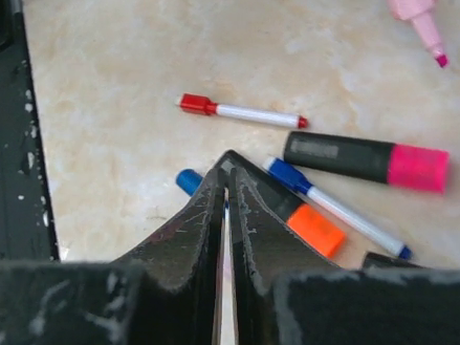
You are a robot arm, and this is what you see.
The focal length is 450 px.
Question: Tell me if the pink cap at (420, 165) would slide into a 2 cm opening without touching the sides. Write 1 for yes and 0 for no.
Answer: 0

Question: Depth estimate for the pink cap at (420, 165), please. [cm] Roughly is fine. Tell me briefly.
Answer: 27 cm.

